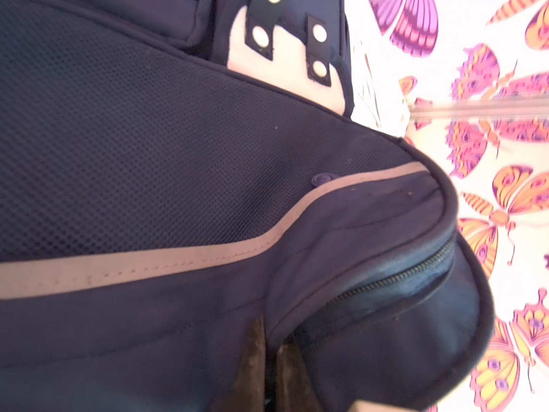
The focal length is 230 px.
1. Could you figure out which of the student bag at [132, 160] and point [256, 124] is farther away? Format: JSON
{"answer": "point [256, 124]"}
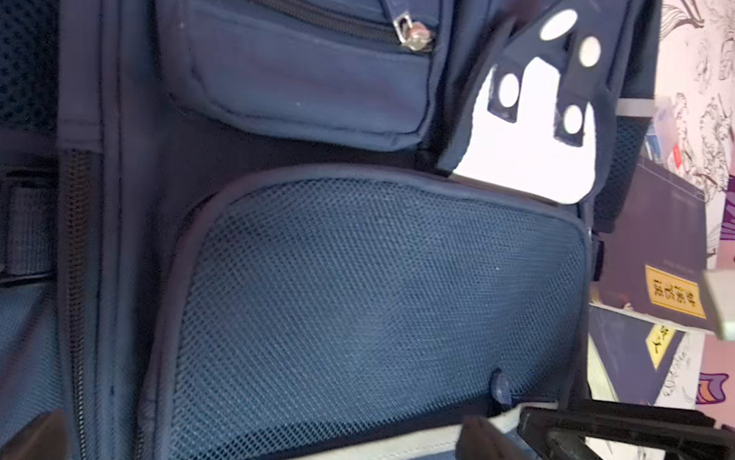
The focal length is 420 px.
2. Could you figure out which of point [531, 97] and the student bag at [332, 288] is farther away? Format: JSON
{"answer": "point [531, 97]"}
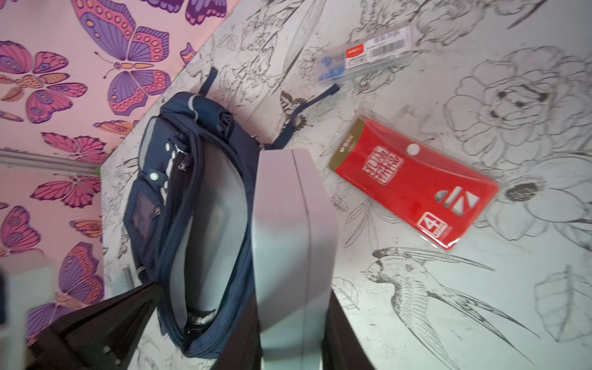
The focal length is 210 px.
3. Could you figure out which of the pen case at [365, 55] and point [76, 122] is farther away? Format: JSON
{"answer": "point [76, 122]"}
